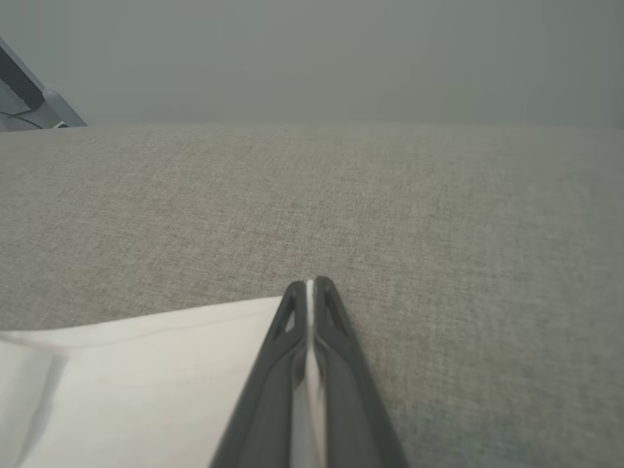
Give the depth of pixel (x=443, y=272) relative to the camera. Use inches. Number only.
4.8

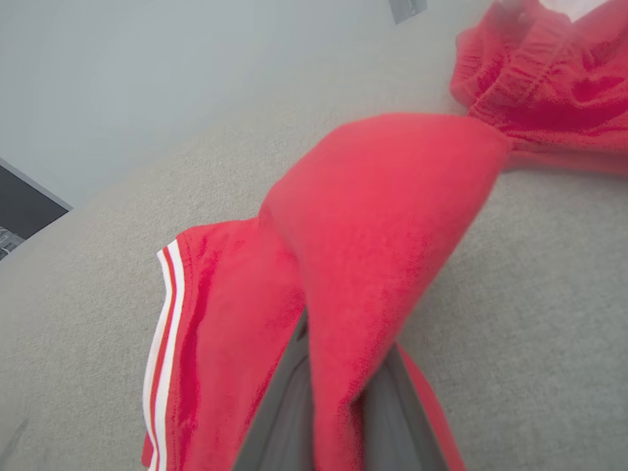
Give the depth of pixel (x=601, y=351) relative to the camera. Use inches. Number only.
4.6

